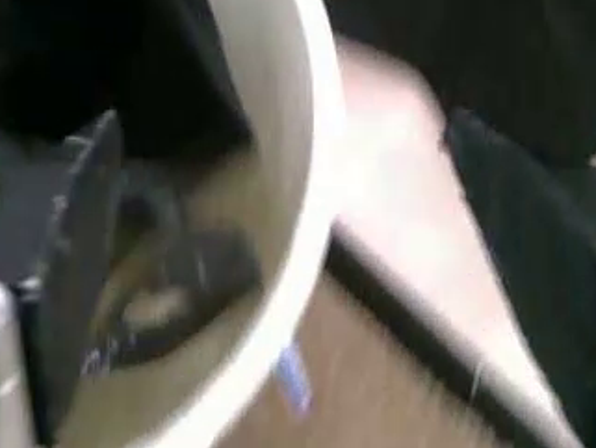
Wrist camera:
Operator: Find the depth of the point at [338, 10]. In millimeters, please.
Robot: Around 468 mm.
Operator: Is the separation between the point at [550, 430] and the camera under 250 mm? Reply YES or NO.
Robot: NO
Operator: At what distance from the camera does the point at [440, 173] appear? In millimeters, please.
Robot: Its depth is about 511 mm.
